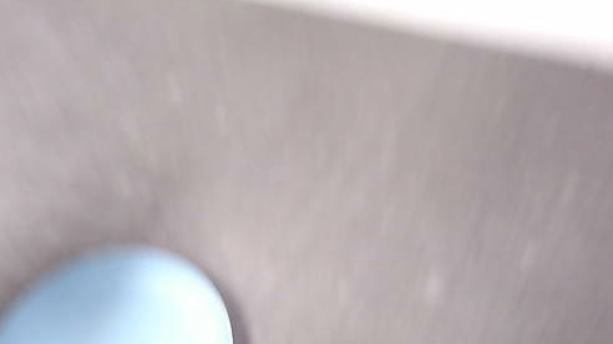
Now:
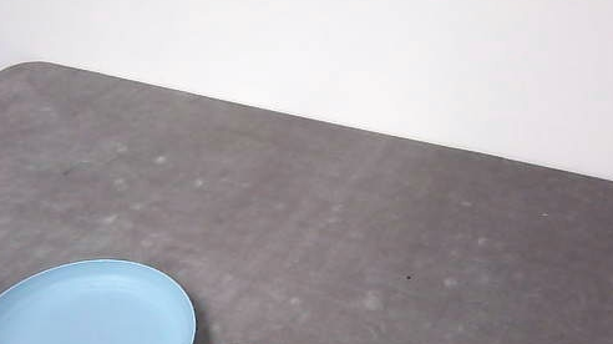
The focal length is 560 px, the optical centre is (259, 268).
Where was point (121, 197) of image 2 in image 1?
[136, 158]
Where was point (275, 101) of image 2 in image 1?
[307, 3]
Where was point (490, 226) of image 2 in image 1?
[577, 171]
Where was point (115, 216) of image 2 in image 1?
[132, 185]
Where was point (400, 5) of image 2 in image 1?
out of view
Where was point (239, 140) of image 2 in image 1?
[267, 63]
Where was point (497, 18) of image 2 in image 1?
out of view
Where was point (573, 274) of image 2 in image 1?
out of view
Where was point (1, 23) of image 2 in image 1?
out of view
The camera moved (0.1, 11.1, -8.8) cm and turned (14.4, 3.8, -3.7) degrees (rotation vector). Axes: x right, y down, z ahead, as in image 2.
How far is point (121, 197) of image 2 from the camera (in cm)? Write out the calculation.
Match in image 1: (136, 158)
Lens distortion: small
Without the rotation = (136, 158) rotated by (-14.4, -3.8, 3.7) degrees = (102, 291)
Disparity in y = 291 - 197 = 94 px
Pixels from centre = 291 - 268 = 23 px
Depth = (focal length × move down - pixels from centre × move ahead) / disparity = (560 × 11.1 - 23 × (-8.8)) / 94 = (6216 - (-202.4)) / 94 = 6418.4 / 94 = 68.3 cm
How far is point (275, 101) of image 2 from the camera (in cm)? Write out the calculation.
Match in image 1: (307, 3)
Lens distortion: small
Without the rotation = (307, 3) rotated by (-14.4, -3.8, 3.7) degrees = (279, 163)
Disparity in y = 163 - 101 = 62 px
Pixels from centre = 163 - 268 = -105 px
Depth = (focal length × move down - pixels from centre × move ahead) / disparity = (560 × 11.1 - (-105) × (-8.8)) / 62 = (6216 - 924) / 62 = 5292 / 62 = 85.4 cm
